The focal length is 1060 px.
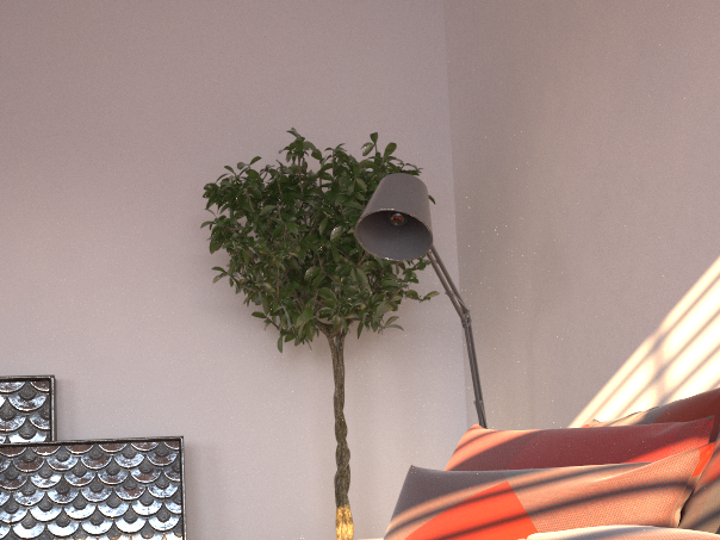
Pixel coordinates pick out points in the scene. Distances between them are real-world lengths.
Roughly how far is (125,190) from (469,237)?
4.16 feet

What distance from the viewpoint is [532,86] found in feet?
10.9

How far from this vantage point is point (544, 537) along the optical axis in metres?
1.07

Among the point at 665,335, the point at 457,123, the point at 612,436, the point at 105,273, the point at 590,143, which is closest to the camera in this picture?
the point at 612,436

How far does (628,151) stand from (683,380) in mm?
622

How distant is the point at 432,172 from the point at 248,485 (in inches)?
54.6

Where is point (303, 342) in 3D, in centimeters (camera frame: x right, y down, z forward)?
(-20, 25, 367)

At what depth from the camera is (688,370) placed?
7.87 ft

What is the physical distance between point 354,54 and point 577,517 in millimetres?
2880

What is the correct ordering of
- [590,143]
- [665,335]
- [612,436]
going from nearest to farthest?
1. [612,436]
2. [665,335]
3. [590,143]

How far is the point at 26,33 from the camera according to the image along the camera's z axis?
388 cm

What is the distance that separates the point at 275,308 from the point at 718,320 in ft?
4.98

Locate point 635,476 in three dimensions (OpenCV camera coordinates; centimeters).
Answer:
(42, 31, 157)

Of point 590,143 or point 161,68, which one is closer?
point 590,143

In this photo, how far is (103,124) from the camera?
12.7ft

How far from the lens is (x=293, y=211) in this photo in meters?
3.53

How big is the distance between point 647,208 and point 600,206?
0.88 feet

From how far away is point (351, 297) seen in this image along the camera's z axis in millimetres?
3315

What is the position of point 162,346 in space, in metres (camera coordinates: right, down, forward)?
(-0.71, 0.27, 3.78)

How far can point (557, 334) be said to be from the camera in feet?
10.3

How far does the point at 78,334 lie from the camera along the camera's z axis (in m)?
3.72

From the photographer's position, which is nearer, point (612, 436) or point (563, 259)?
point (612, 436)

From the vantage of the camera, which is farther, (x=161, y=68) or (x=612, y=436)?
(x=161, y=68)
